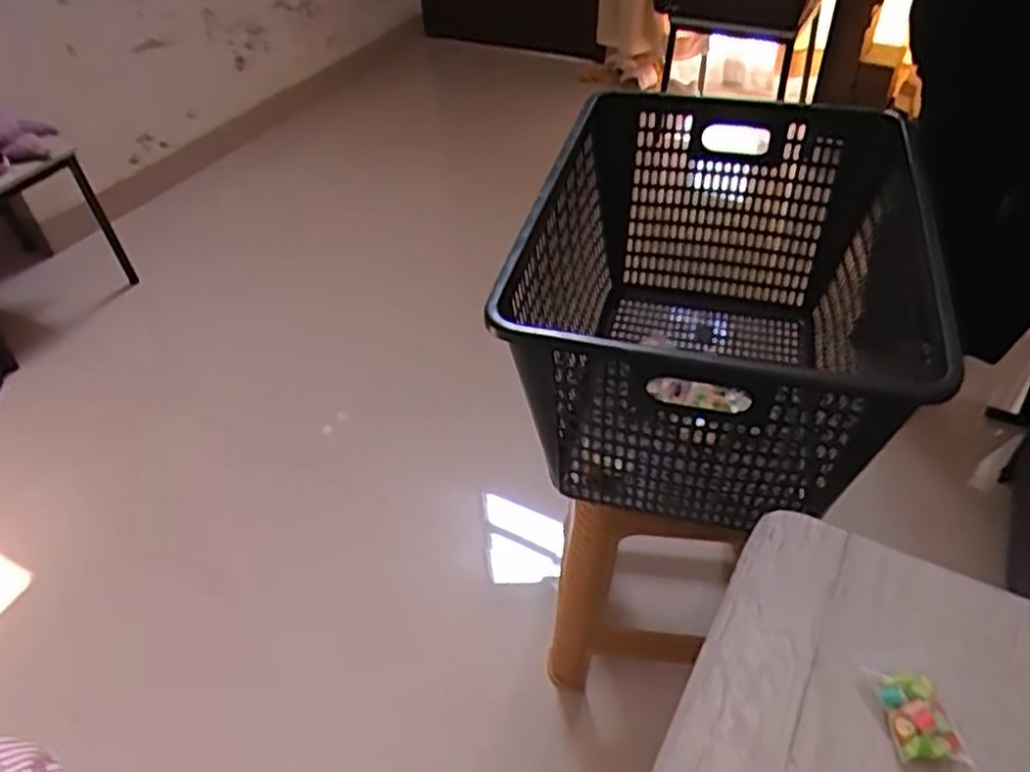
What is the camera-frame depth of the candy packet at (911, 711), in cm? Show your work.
Edges: (863, 669), (972, 766)
True size across the line of sight ≈ 8.8 cm
Size in the image = √((972 - 863)² + (766 - 669)²) = 146 px
Focal length ≈ 760 px
Distance = focal length × true size / size in the image = 760 × 8.8 / 146 = 45.8 cm
